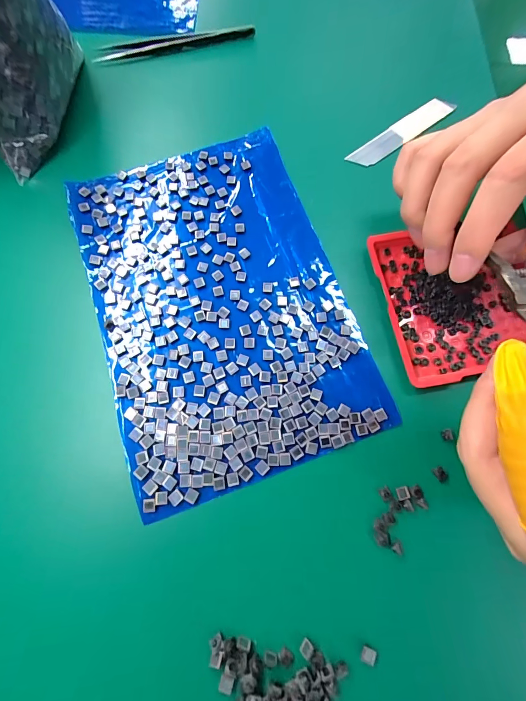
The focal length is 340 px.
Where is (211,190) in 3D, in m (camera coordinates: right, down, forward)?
(-0.037, -0.114, 0.233)

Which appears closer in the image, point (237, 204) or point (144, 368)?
point (144, 368)

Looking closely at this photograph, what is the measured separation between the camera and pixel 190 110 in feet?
1.12

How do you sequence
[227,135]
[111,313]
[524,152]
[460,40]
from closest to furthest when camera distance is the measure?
1. [524,152]
2. [111,313]
3. [227,135]
4. [460,40]

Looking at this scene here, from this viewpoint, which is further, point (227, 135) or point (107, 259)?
point (227, 135)

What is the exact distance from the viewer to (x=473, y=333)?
0.20 metres

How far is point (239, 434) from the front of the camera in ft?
0.62

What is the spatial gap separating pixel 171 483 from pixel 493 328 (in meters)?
0.21

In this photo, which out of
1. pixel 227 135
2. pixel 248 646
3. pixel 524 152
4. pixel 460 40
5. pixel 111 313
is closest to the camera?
pixel 524 152

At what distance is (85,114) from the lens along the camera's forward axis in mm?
304

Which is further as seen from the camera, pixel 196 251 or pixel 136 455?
pixel 196 251

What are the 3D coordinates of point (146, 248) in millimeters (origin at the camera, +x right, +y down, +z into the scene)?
(-77, -68, 222)

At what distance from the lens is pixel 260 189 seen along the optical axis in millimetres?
235

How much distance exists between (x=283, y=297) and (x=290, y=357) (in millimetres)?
39

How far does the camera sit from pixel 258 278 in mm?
215

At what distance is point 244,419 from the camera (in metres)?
0.19

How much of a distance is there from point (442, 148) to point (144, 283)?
184mm

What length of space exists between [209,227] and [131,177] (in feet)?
0.23

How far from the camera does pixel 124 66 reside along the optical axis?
0.27 metres

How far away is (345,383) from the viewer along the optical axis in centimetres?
19.7

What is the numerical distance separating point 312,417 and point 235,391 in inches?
1.81

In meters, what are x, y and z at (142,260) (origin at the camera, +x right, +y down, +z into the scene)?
(-0.080, -0.060, 0.223)

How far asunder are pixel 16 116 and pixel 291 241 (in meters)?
0.19
